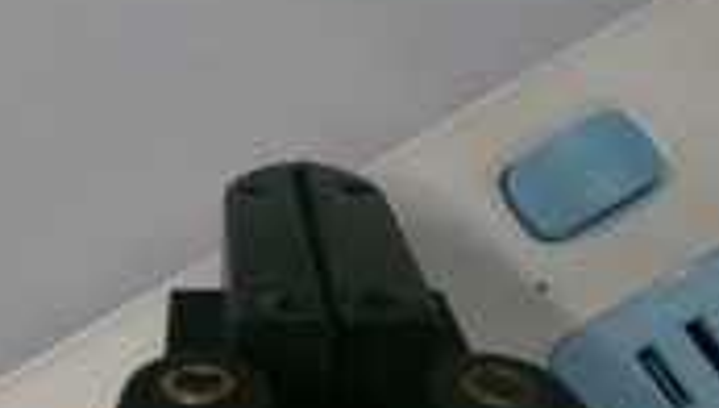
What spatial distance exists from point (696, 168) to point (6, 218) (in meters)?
0.11

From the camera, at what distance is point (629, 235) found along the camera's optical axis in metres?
0.12

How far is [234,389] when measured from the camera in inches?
2.72

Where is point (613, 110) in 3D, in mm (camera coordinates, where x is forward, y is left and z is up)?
(120, -31, 12)

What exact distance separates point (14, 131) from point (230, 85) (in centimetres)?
4.0

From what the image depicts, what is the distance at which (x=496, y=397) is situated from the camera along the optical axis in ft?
0.23

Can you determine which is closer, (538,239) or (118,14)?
(538,239)

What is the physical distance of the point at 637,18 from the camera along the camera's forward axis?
124mm

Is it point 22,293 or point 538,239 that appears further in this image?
point 22,293

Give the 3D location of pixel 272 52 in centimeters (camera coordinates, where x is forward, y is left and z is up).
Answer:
(15.6, 1.6, 2.6)

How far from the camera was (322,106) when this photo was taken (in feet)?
0.50

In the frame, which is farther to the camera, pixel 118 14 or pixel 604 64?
pixel 118 14

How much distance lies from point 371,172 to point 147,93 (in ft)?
0.18

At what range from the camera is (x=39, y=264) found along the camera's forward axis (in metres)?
0.15

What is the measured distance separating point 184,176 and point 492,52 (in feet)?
0.18

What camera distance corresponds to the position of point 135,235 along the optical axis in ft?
0.48

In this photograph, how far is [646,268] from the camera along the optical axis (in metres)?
0.11

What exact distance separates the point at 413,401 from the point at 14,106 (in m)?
0.11

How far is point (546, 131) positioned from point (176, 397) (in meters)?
0.07

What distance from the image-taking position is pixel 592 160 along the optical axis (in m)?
0.12

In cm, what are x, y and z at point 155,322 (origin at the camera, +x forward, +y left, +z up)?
(11.5, 2.7, -1.5)
